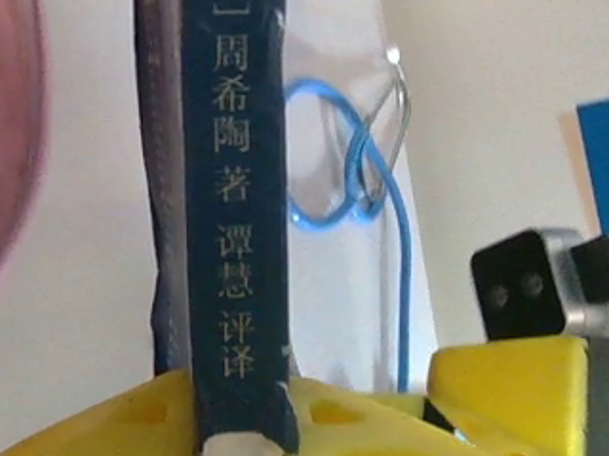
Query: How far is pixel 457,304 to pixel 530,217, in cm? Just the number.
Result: 10.5
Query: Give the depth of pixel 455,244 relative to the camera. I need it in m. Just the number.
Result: 0.717
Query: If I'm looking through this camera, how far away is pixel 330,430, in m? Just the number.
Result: 0.080
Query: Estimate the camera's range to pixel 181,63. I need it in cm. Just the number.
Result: 5.9
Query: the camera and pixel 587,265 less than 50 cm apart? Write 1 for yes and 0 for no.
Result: 1
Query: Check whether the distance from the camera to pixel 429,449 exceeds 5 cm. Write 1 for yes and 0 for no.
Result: 1
